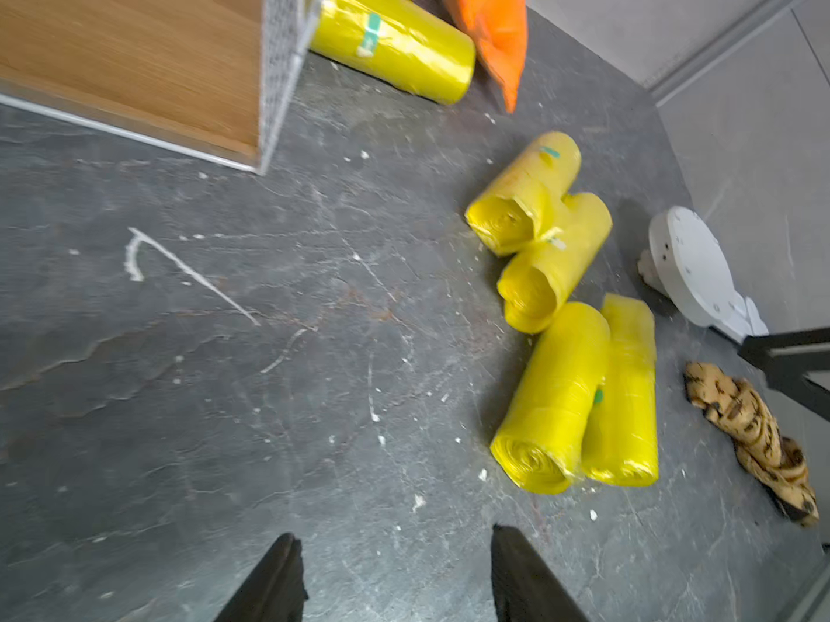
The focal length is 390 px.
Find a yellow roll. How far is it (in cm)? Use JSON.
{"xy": [538, 441], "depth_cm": 22.9}
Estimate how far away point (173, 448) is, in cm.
16.7
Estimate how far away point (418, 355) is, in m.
0.251
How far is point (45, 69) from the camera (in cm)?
17.4
